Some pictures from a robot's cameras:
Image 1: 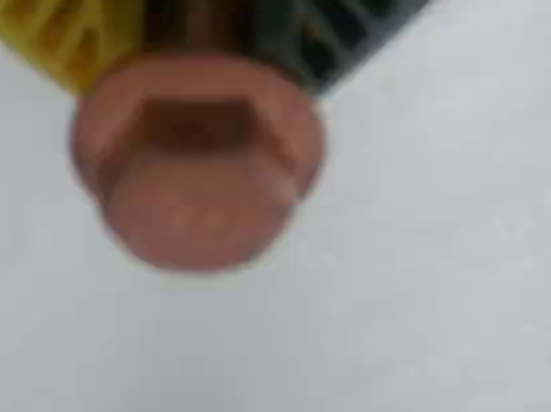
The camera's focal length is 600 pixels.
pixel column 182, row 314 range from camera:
29.8 centimetres.
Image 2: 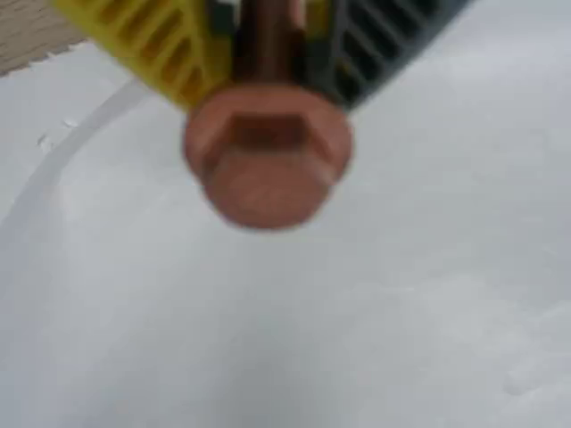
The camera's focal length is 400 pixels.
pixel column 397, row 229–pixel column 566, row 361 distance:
12.3 centimetres.
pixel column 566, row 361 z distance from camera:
23.5 centimetres.
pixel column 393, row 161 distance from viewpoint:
28.9 centimetres.
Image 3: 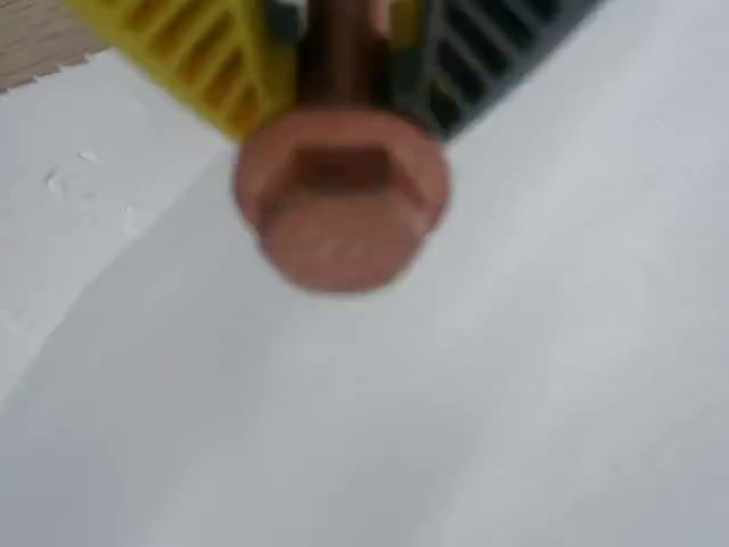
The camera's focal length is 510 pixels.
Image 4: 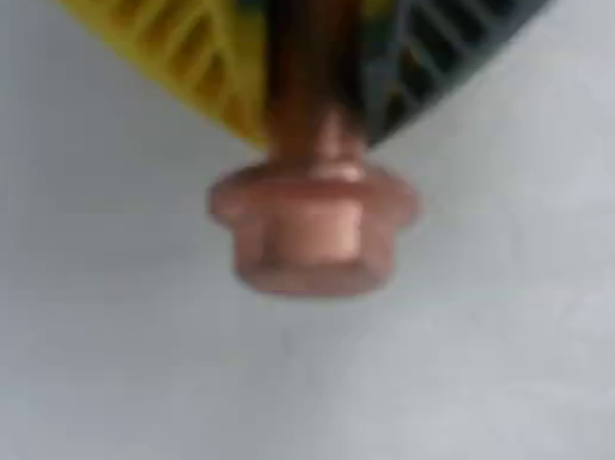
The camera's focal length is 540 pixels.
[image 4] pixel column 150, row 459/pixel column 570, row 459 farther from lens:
Pixel column 150, row 459.
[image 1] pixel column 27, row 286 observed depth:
31.3 centimetres.
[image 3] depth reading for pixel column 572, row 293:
27.3 centimetres.
